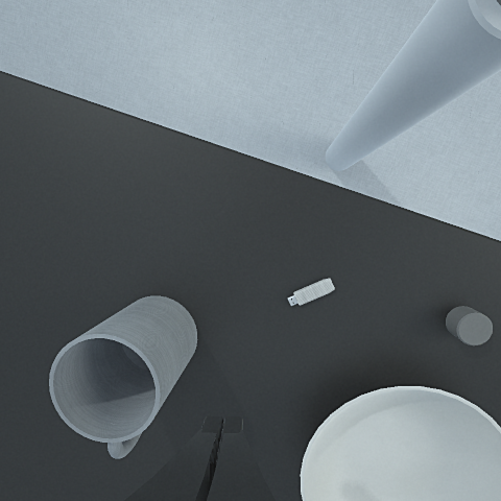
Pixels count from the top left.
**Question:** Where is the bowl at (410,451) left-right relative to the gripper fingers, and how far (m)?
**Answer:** I'd say 0.156 m to the right.

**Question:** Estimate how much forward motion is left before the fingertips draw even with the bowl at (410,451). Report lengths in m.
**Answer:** Still 0.155 m.

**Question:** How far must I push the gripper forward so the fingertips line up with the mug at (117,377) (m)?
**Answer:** Still 0.136 m.

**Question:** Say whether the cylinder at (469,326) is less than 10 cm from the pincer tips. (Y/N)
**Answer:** N.

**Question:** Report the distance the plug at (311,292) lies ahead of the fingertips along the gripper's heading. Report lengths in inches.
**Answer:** Looks like 5.6 in.

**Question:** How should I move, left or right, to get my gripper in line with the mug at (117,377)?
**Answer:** Left!

